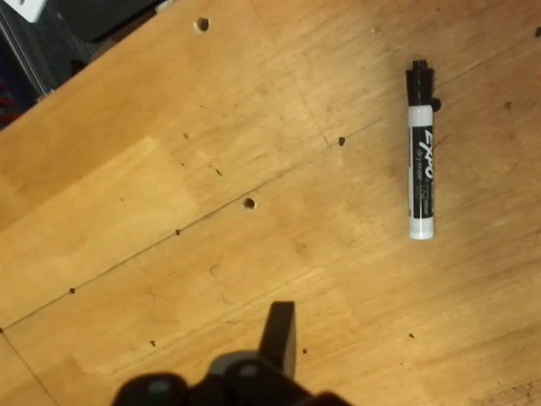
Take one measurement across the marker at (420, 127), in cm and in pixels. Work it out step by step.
Actual size ≈ 12.1 cm
Opposite edges: (419, 60), (422, 239)
Apparent size = sqrt((422 - 419)^2 + (239 - 60)^2) = 179 px
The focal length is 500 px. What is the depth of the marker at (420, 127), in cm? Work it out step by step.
Distance from the camera = focal length * actual size / apparent size = 500 * 12.1 / 179 = 33.8 cm
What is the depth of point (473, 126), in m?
0.349
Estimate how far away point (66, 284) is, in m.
0.461
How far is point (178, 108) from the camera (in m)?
0.385
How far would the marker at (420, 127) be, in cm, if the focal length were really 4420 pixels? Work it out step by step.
Distance from the camera = focal length * actual size / apparent size = 4420 * 12.1 / 179 = 298.8 cm
